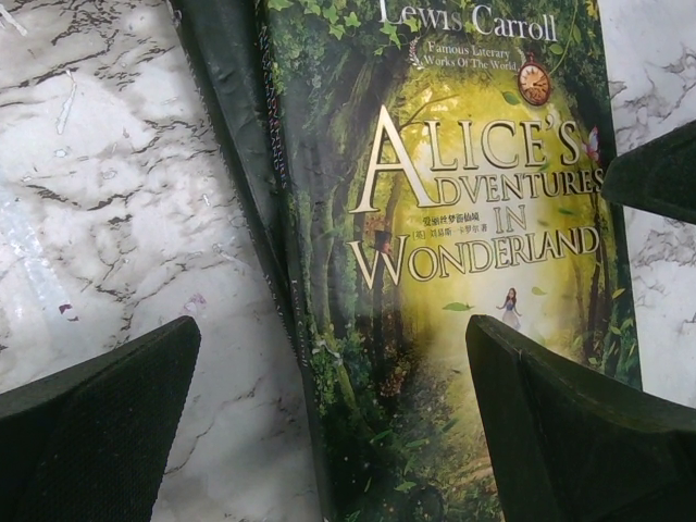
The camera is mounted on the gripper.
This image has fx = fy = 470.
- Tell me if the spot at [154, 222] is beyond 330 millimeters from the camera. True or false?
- False
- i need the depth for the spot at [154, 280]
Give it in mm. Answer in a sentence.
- The distance between the lens and the spot at [154, 280] is 154 millimeters.
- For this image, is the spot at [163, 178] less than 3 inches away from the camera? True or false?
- False
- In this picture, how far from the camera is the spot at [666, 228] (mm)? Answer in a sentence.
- In this image, the depth of the spot at [666, 228] is roughly 273 millimeters.
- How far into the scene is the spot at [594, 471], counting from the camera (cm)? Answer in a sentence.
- Along the camera's viewing axis, the spot at [594, 471] is 7.2 centimeters out.
